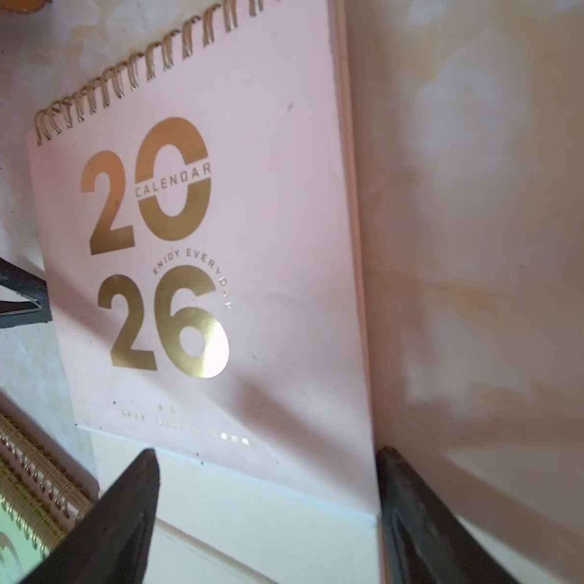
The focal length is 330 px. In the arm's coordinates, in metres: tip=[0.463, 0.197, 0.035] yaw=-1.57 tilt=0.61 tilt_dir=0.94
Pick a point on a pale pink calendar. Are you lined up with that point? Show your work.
Pale pink calendar: at (223, 282)
Going straight down, the gripper lands at: (287, 442)
Error right in the picture ≈ -0.020 m
Error up in the picture ≈ 0.049 m
Picture right, in the arm's axes = (cos(yaw), sin(yaw)) = (cos(-1.57), sin(-1.57)) = (0.001, -1.000)
Picture up, in the arm's axes = (-sin(yaw), cos(yaw)) = (1.000, 0.001)
Move = error right × picture right + error up × picture up = -0.020 × (0.001, -1.000) + 0.049 × (1.000, 0.001) = (0.049, 0.020) m
New position = tip + move = (0.463, 0.197) + (0.049, 0.020) = (0.512, 0.217) m
Distance to move = √(0.049² + 0.020²) = 0.053 m
Lined up (within 0.02 m)? 0.053 ≥ 0.02, so no
